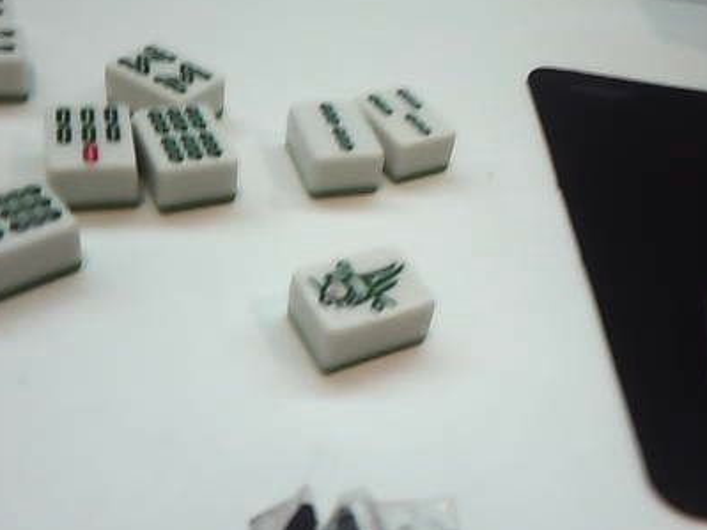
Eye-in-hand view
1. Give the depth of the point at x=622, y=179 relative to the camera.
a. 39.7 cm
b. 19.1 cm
a.
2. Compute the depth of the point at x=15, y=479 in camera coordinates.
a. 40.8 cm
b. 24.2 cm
b.
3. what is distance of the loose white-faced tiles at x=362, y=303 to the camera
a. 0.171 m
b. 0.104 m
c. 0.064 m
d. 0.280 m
d.
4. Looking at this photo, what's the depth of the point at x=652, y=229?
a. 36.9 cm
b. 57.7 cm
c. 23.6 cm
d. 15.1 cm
a.
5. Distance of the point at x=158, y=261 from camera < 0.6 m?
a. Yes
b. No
a.
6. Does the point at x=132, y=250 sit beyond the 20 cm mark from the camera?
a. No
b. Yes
b.
